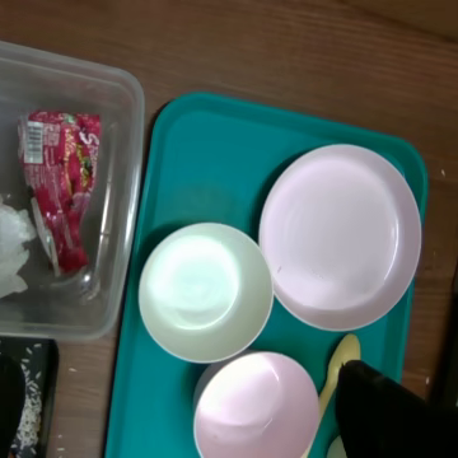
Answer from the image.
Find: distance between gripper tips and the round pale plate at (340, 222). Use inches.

Close to 15 in.

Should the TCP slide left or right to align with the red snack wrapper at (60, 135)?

Left, no doubt.

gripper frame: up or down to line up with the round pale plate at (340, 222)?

Shift down.

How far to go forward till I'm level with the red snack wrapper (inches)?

Close to 11 in.

